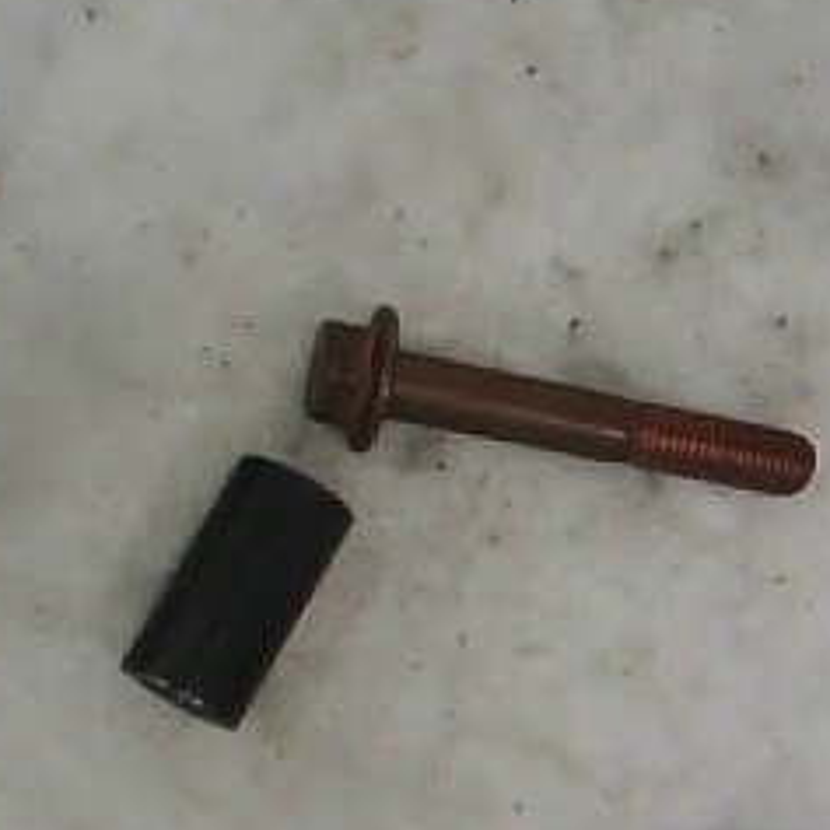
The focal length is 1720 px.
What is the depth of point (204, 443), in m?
0.239
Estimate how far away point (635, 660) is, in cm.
24.6
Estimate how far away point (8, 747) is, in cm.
23.0
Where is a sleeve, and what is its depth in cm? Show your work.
Location: (236, 590)
Edges: (173, 705), (304, 474)
Apparent span = √((304 − 173)² + (705 − 474)²) = 266 px
True span ≈ 3.5 cm
Distance = focal length × true span / apparent span = 1720 × 3.5 / 266 = 22.6 cm
